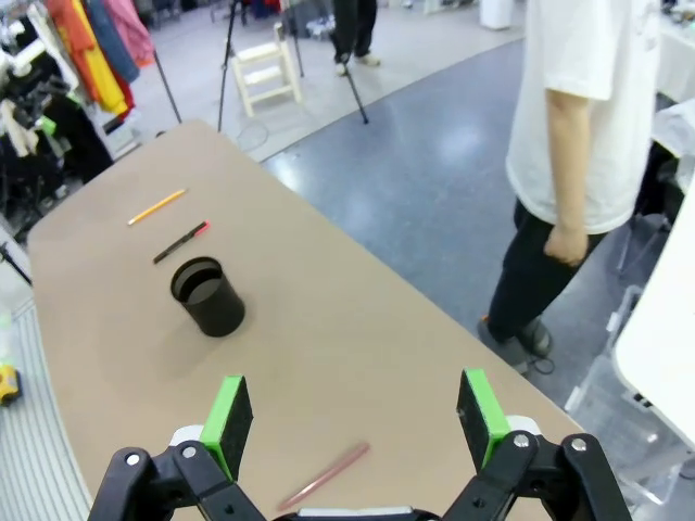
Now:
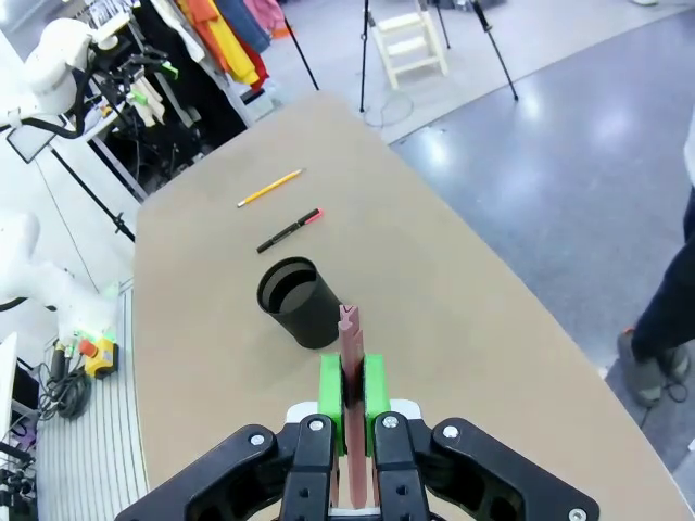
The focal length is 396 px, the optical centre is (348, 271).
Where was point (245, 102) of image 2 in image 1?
[107, 132]
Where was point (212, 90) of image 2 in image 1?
[81, 120]
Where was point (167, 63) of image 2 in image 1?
[70, 89]
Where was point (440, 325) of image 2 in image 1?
[324, 302]
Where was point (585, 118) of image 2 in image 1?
[432, 137]
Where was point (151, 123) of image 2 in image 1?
[24, 153]
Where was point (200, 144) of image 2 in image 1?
[63, 177]
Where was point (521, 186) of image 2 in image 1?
[373, 201]
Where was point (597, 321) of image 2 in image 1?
[455, 313]
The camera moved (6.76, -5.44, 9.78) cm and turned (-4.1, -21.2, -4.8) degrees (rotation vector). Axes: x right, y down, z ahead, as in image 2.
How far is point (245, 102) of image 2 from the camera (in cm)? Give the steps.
In image 1: (107, 132)
Lens distortion: too large to triangulate
Estimated depth: about 312.4 cm
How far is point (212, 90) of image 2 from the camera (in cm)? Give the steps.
In image 1: (81, 120)
Lens distortion: too large to triangulate
Estimated depth: about 183.5 cm
